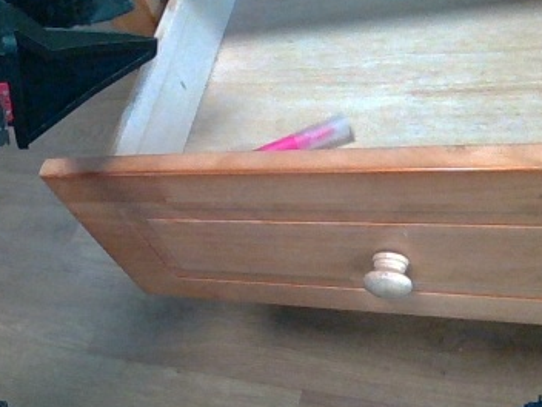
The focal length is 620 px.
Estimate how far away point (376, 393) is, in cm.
63.2
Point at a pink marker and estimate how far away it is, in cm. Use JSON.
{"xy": [333, 133], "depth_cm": 41.7}
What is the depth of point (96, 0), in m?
0.328
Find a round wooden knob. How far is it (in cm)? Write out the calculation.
Pixel: (388, 281)
Endpoints: (388, 252), (388, 298)
Span in pixels = 298 − 252 = 46 px
True span ≈ 2.4 cm
Depth = focal length × true span ÷ span in pixels = 620 × 2.4 ÷ 46 = 32.3 cm
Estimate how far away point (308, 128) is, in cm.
42.8
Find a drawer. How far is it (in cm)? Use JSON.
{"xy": [501, 48], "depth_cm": 41.1}
